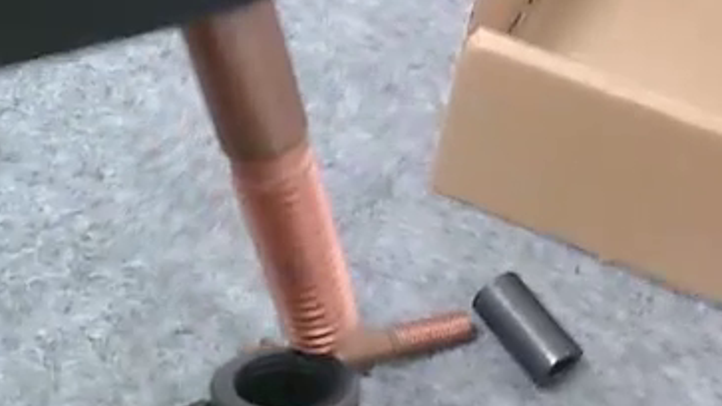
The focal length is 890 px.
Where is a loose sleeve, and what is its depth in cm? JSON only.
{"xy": [526, 325], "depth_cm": 27.6}
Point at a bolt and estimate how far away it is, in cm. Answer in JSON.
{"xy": [273, 186], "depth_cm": 11.7}
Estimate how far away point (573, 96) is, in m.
0.264
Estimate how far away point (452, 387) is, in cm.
27.8
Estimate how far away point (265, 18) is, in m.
0.100
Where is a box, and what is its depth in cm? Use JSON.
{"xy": [675, 186], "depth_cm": 26.8}
